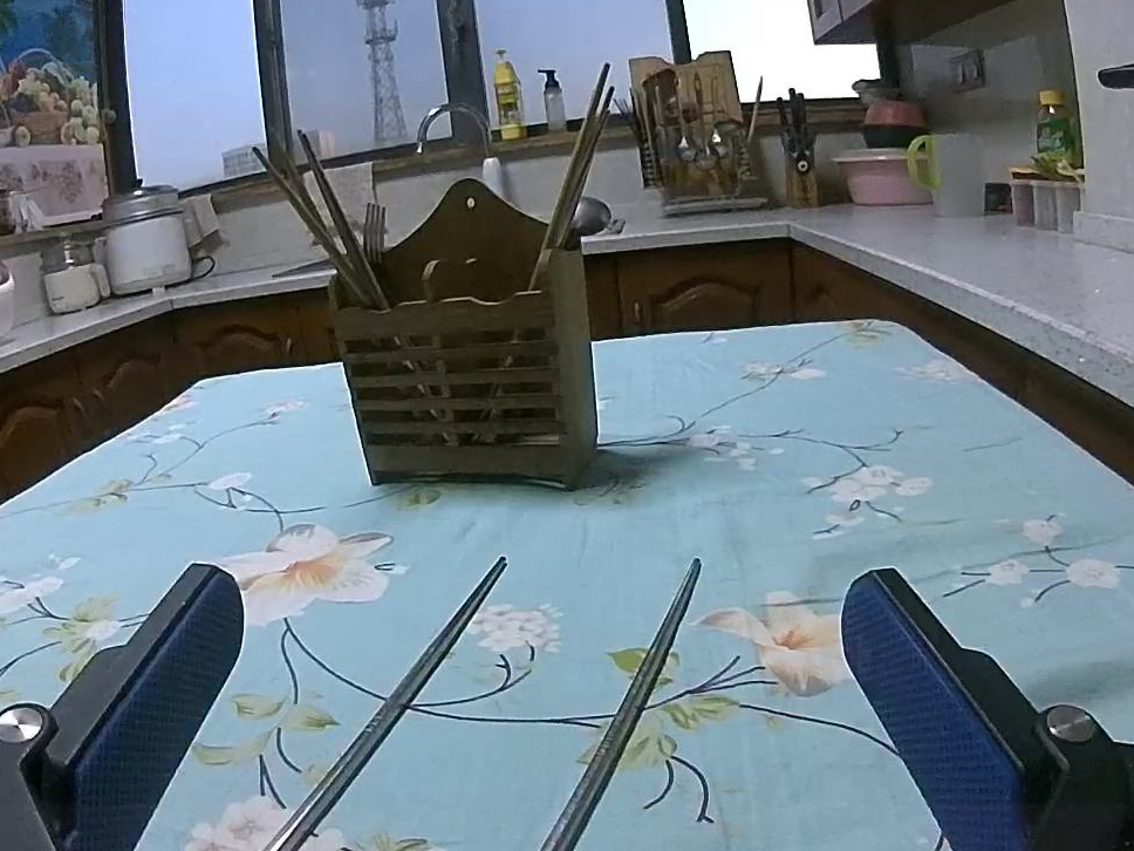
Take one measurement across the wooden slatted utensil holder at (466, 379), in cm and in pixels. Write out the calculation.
True size: about 19.0 cm
Edges: (447, 192), (478, 477)
Size in pixels = sqrt((478 - 447)^2 + (477 - 192)^2) = 287 px
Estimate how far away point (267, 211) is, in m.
2.113
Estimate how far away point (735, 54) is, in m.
1.969
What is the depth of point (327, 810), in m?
0.191
